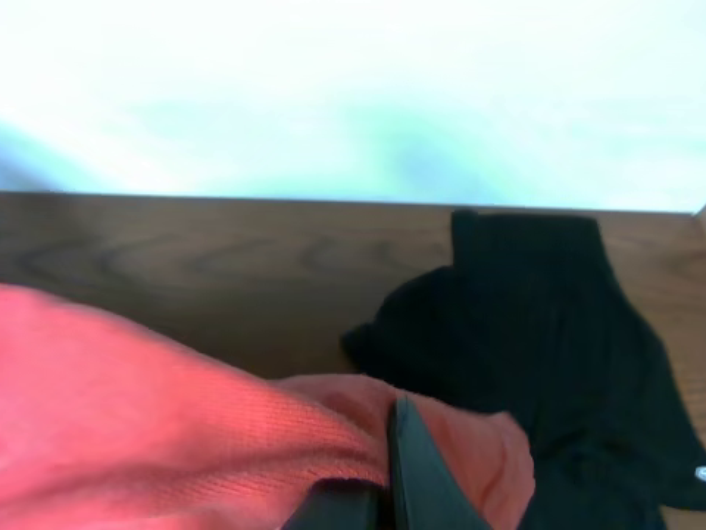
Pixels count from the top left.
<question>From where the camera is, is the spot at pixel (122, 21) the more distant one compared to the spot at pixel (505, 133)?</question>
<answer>No.</answer>
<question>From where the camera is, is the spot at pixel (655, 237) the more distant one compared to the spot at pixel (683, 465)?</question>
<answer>Yes.</answer>
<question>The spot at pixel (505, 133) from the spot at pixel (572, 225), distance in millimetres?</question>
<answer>It comes to 177 mm.</answer>
